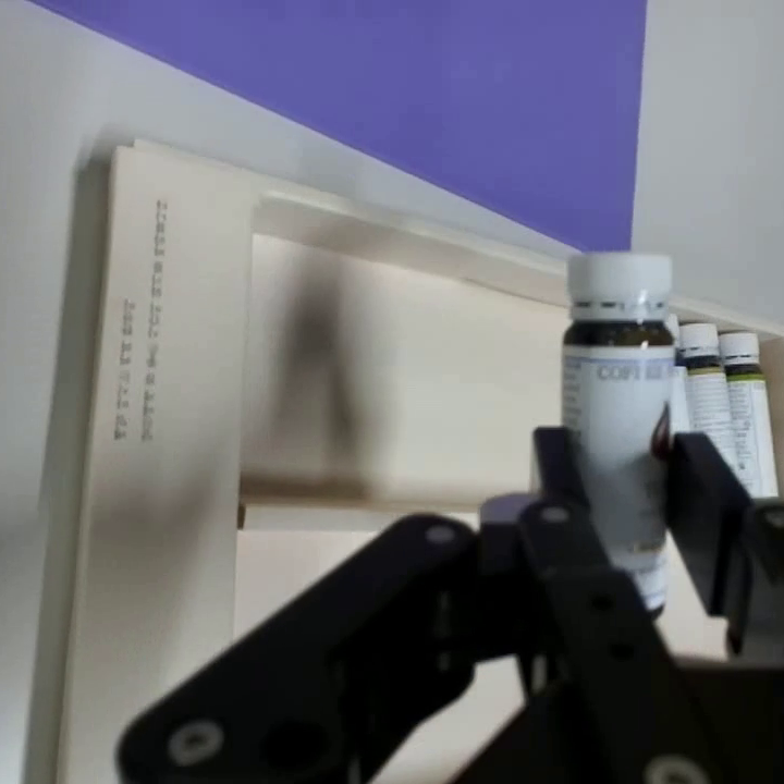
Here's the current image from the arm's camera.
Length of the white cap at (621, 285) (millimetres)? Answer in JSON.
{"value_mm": 22}
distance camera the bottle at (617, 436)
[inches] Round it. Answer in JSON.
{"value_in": 6}
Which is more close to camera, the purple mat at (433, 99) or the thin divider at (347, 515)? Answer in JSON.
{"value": "thin divider"}
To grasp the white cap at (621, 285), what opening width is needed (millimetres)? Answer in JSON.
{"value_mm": 14}
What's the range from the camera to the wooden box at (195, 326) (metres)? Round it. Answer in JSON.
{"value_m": 0.20}
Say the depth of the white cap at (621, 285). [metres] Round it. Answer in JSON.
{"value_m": 0.16}
